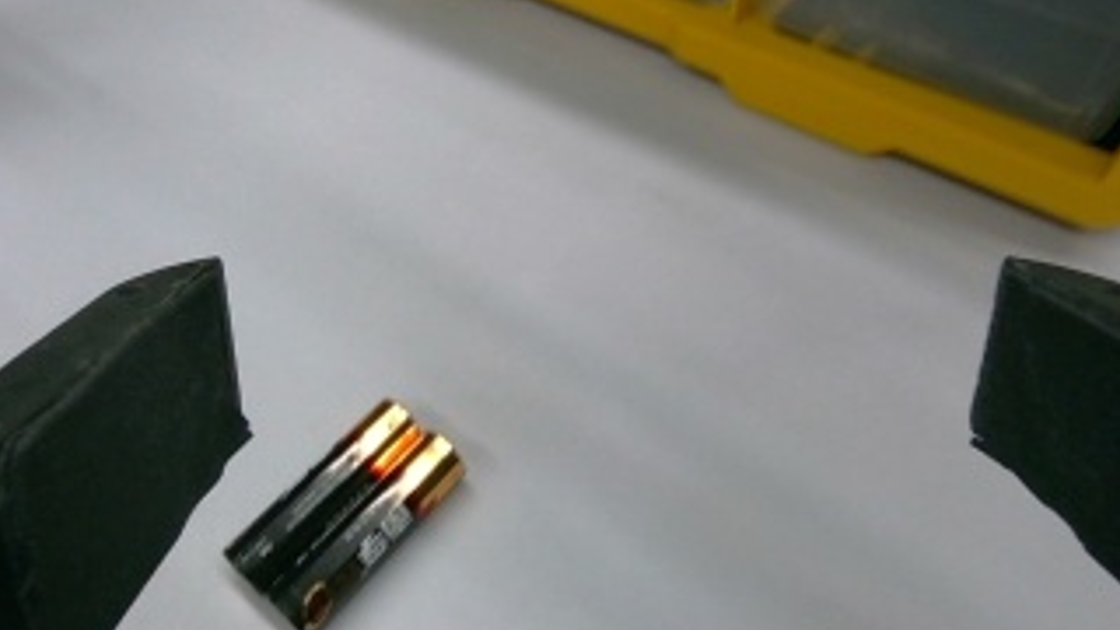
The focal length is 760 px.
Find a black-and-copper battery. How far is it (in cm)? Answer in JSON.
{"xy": [337, 523], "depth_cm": 16.6}
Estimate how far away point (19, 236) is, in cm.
24.3
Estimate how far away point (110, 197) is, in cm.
25.3
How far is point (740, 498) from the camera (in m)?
0.176
